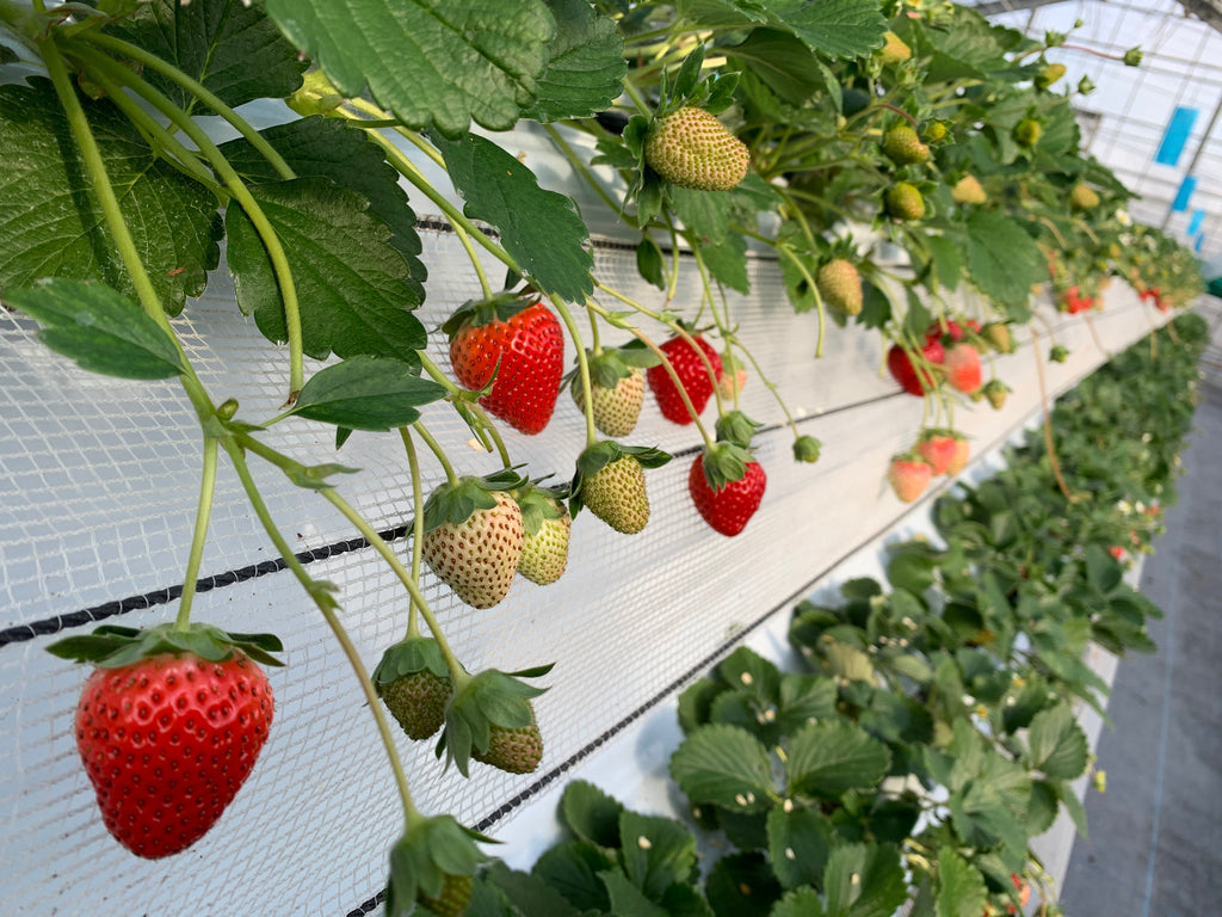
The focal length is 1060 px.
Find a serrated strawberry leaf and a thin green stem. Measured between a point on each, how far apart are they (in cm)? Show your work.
Serrated strawberry leaf: pixel (340, 167), depth ≈ 26.3 cm
Thin green stem: pixel (329, 619), depth ≈ 19.7 cm
Gap across the image ≈ 10.3 cm
Depth gap = 26.3 − 19.7 = 6.6 cm
Total distance = √(gap across the image² + depth gap²) = √(10.3² + 6.6²) = 12.2 cm
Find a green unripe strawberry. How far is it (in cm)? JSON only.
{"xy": [697, 151], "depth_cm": 32.6}
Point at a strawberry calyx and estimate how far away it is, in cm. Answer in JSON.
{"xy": [161, 644], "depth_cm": 20.9}
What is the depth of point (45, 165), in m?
0.237
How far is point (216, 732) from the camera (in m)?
0.215
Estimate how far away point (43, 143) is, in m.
0.236
